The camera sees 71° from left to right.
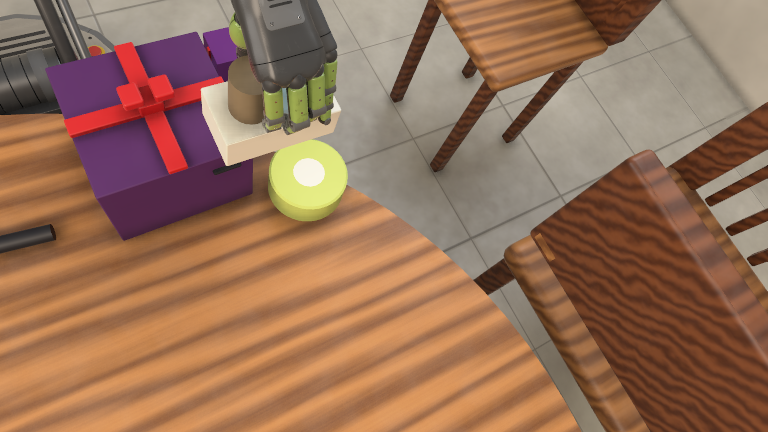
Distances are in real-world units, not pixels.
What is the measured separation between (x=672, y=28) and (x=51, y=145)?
7.808ft

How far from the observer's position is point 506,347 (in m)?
0.774

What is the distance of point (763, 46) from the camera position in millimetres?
2069

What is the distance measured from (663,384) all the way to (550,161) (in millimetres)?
1164

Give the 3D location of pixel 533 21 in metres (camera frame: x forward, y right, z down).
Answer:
(1.376, 0.380, -0.495)

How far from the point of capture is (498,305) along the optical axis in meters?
1.628

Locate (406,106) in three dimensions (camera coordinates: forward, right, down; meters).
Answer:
(1.826, 0.076, -0.370)

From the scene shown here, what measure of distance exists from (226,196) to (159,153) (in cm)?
13.5

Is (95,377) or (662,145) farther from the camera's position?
(662,145)

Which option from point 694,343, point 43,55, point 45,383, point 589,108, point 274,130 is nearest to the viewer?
point 274,130

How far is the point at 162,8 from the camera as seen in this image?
1755mm

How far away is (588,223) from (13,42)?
1394 millimetres

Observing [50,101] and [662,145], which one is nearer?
[50,101]

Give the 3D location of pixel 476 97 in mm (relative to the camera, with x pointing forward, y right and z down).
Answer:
(1399, 239, -306)

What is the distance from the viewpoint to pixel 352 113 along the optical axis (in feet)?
5.798

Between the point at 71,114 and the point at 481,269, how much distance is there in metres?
1.266

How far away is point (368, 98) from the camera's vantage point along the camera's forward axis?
1.804 meters

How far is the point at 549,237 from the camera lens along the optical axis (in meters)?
0.919

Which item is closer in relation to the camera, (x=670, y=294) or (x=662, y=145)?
(x=670, y=294)

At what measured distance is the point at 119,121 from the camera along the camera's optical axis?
2.020 feet

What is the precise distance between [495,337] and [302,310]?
27.8 centimetres

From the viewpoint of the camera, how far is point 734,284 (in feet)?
2.206

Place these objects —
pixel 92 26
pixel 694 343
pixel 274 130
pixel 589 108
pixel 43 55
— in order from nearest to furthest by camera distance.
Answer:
pixel 274 130 < pixel 694 343 < pixel 43 55 < pixel 92 26 < pixel 589 108
